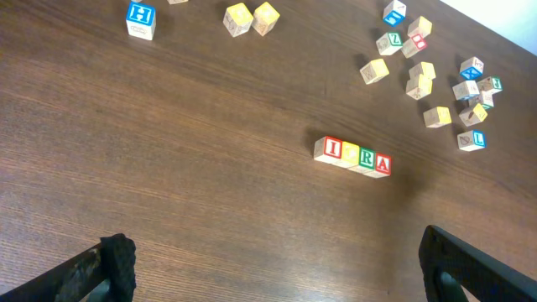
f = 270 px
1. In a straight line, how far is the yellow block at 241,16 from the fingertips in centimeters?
Approximately 38.2 cm
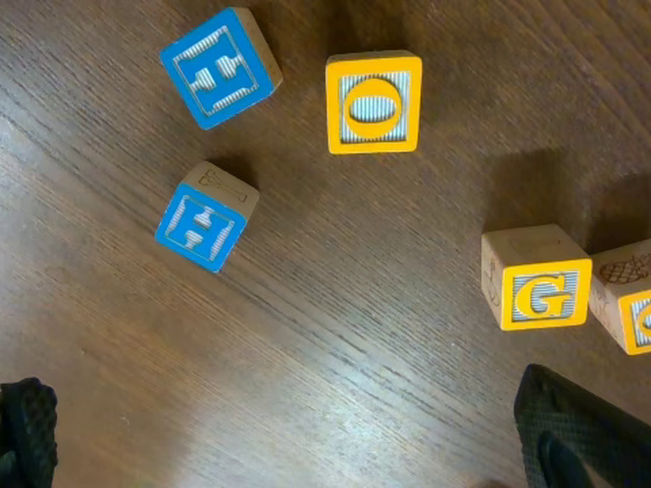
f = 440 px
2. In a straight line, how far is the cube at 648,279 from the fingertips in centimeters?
Approximately 15.9 cm
